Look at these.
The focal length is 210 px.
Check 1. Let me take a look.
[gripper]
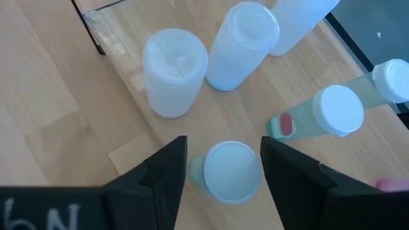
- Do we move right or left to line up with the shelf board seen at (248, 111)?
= right
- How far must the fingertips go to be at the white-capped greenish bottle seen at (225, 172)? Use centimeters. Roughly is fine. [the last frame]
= 2
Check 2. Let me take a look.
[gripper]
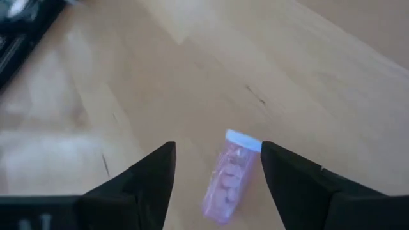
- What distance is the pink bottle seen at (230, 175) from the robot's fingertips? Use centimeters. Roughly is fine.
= 6
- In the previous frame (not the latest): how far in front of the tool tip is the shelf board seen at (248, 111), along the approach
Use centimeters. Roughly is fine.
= 6
